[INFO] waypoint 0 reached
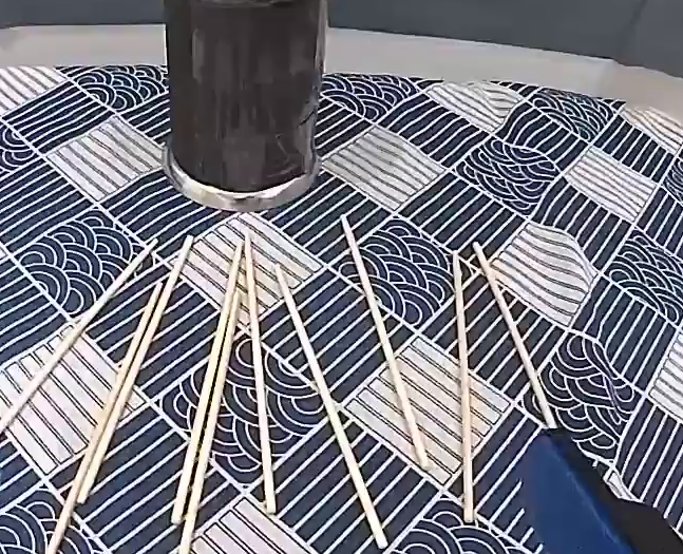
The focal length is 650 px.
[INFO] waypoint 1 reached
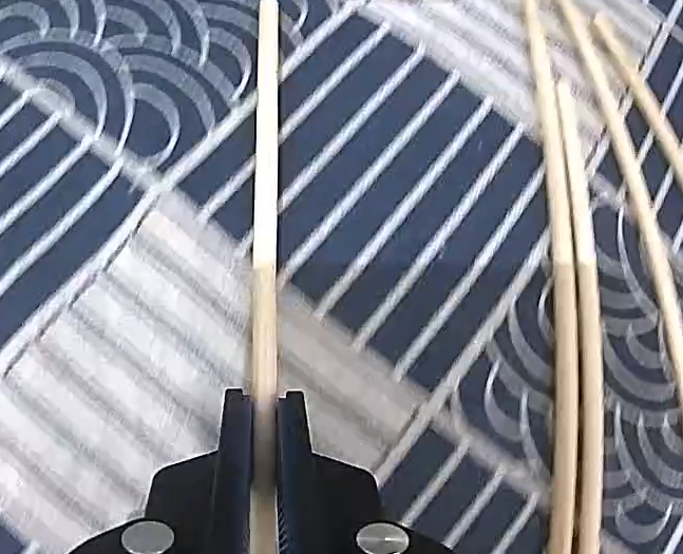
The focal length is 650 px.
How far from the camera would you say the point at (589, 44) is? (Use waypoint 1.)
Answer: 16.9 centimeters.
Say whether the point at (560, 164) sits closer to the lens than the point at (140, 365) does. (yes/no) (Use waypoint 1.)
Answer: No.
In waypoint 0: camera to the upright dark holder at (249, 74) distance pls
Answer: 37.5 centimeters.
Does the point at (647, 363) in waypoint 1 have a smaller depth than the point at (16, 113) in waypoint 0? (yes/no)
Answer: Yes.
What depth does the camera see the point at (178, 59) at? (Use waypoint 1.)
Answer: 14.7 centimeters.
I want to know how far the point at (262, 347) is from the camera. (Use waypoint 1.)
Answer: 13.2 centimeters.
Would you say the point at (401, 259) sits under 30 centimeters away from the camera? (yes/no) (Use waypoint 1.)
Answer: Yes.
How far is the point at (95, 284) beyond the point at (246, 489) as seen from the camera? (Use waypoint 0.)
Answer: 6.9 centimeters.
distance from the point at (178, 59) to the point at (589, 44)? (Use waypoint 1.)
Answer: 11.4 centimeters.
